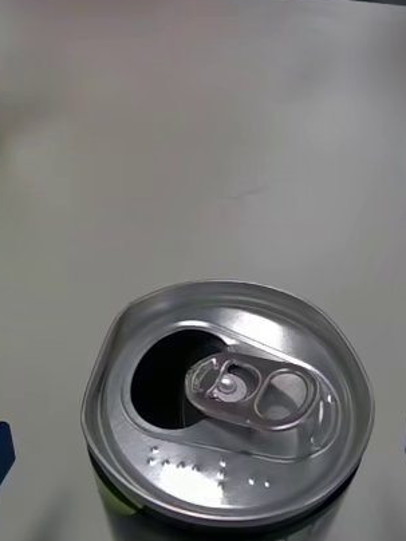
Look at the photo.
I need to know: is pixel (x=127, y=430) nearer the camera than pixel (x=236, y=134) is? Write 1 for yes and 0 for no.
1
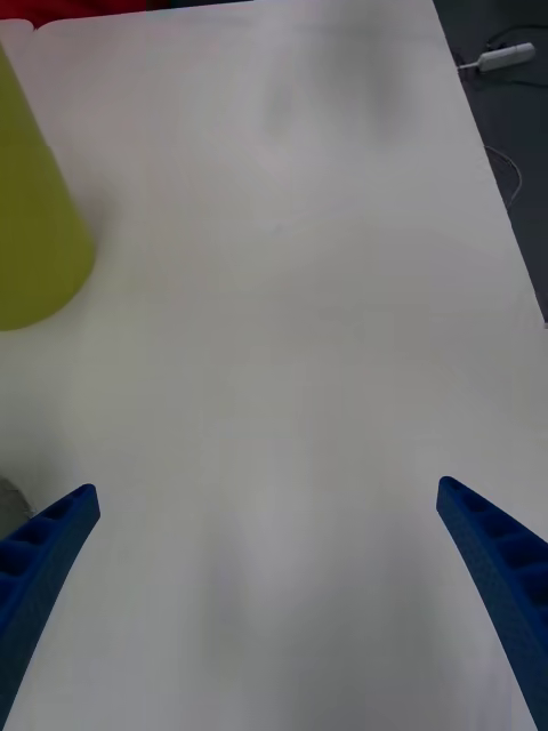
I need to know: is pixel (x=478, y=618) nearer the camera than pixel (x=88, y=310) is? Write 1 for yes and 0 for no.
1
